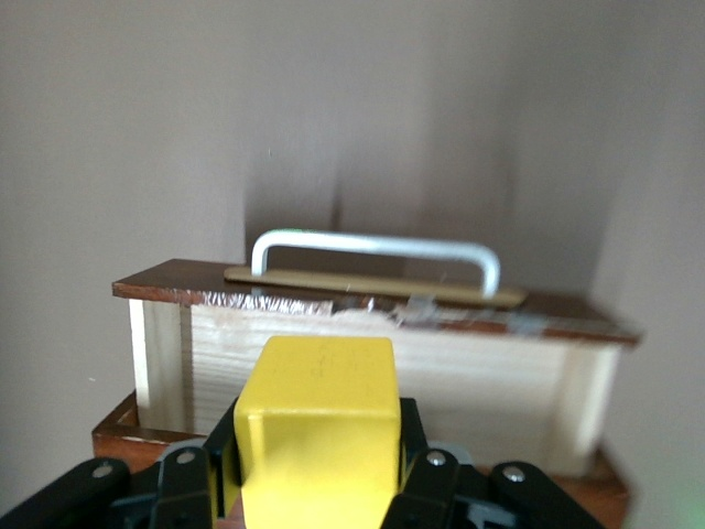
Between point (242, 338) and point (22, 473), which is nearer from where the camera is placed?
point (242, 338)

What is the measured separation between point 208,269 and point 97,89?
25.2cm

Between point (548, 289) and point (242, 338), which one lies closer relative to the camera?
point (242, 338)

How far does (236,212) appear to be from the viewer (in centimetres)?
44.2

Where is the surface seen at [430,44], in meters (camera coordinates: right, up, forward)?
(0.067, 0.199, 0.381)

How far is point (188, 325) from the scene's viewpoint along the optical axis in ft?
1.134

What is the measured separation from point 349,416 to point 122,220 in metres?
0.425

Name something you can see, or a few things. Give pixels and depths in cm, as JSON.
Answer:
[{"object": "yellow block", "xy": [317, 424], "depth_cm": 12.6}]

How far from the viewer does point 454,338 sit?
0.331 meters

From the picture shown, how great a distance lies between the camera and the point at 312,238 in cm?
29.2

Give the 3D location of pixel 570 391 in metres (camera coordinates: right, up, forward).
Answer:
(0.159, -0.093, 0.313)

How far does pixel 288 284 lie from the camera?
0.955 feet

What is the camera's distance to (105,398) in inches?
20.67

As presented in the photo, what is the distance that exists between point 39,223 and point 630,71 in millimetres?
613

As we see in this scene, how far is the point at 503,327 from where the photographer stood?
254 mm

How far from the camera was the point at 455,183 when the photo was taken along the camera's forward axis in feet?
1.354

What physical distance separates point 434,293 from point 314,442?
173 millimetres

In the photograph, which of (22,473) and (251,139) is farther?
(22,473)
